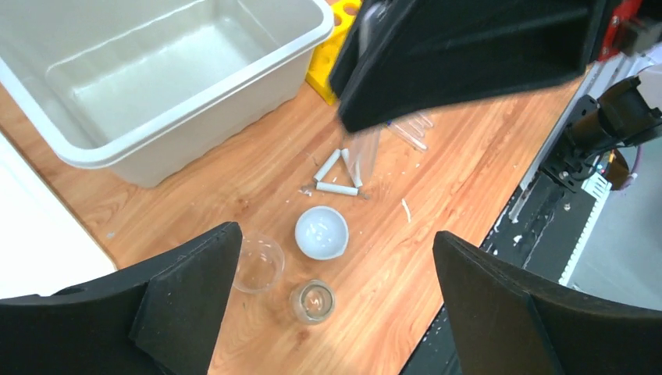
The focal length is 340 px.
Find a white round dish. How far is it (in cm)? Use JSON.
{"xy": [321, 232], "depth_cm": 41.0}
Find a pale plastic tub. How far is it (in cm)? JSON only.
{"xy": [211, 109], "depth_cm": 32.4}
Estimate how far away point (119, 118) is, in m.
0.419
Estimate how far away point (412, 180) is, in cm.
47.9
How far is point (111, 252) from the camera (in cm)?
37.3
